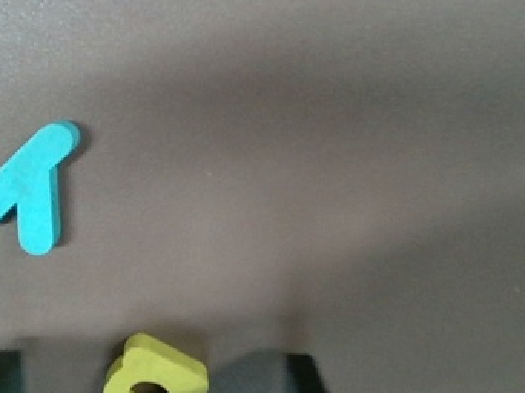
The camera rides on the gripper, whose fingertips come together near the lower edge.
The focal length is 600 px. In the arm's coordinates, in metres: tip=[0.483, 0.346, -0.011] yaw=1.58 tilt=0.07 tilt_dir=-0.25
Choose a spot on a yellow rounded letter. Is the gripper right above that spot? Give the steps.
Yellow rounded letter: at (151, 387)
Where the gripper would land: (158, 381)
Error right in the picture ≈ -0.001 m
Error up in the picture ≈ 0.000 m
Picture right, in the arm's axes = (cos(yaw), sin(yaw)) = (cos(1.58), sin(1.58)) = (-0.009, 1.000)
Picture up, in the arm's axes = (-sin(yaw), cos(yaw)) = (-1.000, -0.009)
Move = error right · picture right + error up · picture up = -0.001 · (-0.009, 1.000) + 0.000 · (-1.000, -0.009) = (0.000, -0.001) m
Target = tip + move = (0.483, 0.346) + (0.000, -0.001) = (0.483, 0.345) m
Length of the move = √(0.000² + (-0.001)²) = 0.001 m
Lined up (within 0.02 m)? 0.001 < 0.02, so yes
